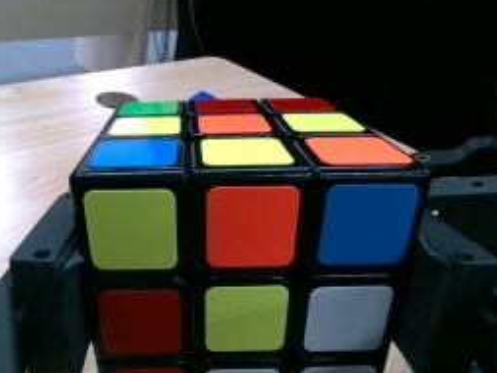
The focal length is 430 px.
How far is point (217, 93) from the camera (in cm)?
54.6
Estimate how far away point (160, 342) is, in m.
0.08
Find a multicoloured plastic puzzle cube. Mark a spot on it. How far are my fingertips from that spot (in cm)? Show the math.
Where the fingertips would meet: at (223, 215), depth: about 11.2 cm
Multicoloured plastic puzzle cube: at (248, 199), depth: about 7.1 cm
Ahead = object depth - fingertip depth = 7.1 - 11.2 = -4.1 cm
Right of the fingertips: about 0.1 cm
Down from the fingertips: about -0.3 cm
Straight-line distance = sqrt(ahead^2 + right^2 + down^2) = sqrt((-4.1)^2 + 0.1^2 + (-0.3)^2) = 4.1 cm
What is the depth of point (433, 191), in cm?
12.9
